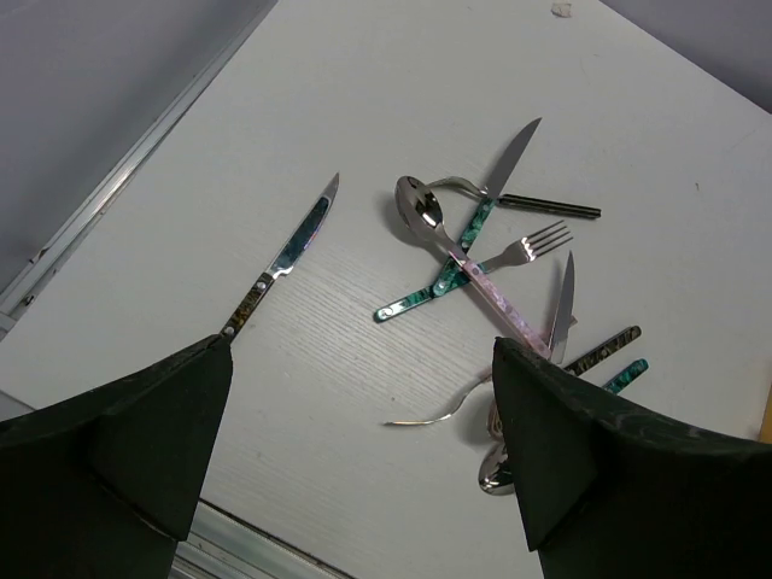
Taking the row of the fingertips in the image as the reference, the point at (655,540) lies below it.
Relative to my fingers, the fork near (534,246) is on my right.
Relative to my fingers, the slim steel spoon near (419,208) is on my right.
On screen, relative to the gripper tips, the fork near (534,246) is higher.
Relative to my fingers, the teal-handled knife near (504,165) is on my right.
